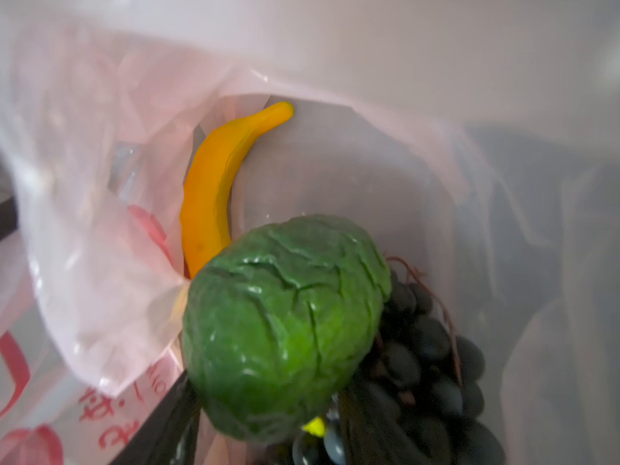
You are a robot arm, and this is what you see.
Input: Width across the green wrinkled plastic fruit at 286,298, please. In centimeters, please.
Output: Somewhere near 7.2 cm.
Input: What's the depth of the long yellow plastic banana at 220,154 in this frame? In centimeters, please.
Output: Its depth is about 18.0 cm.
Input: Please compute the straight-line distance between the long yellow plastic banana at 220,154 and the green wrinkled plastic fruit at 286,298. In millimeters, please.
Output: Around 130 mm, point to point.
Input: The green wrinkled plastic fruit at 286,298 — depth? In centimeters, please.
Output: It's roughly 7.3 cm from the lens.
